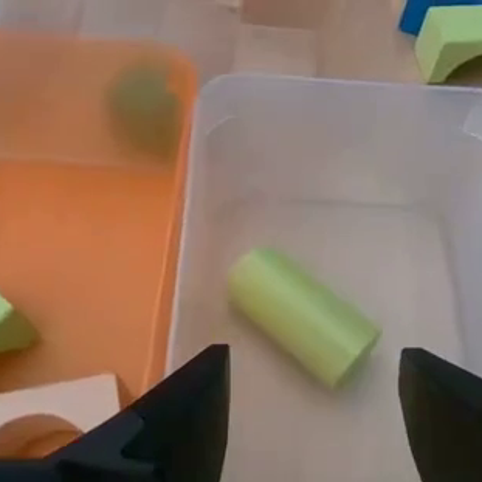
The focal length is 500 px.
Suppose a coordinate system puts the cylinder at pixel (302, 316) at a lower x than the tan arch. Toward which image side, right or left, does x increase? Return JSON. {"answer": "left"}
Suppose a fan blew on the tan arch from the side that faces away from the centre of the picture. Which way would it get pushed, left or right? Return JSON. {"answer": "right"}
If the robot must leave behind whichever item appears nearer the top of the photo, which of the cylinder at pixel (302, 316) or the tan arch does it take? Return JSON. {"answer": "the tan arch"}
